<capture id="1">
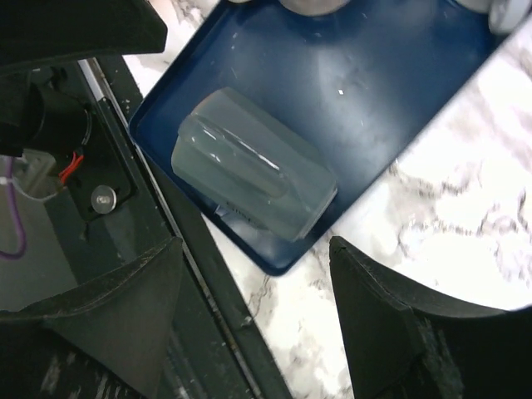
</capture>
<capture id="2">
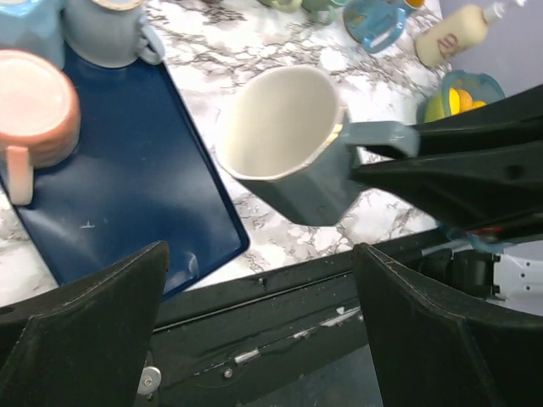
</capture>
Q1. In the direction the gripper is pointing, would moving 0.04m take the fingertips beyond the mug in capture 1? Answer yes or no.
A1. no

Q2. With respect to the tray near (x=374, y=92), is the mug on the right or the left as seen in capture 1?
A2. left

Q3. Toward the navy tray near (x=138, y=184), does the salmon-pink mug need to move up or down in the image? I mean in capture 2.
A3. down

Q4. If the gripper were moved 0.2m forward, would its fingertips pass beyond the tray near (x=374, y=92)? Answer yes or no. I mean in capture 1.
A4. yes

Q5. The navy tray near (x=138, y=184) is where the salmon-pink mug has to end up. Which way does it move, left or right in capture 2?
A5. right

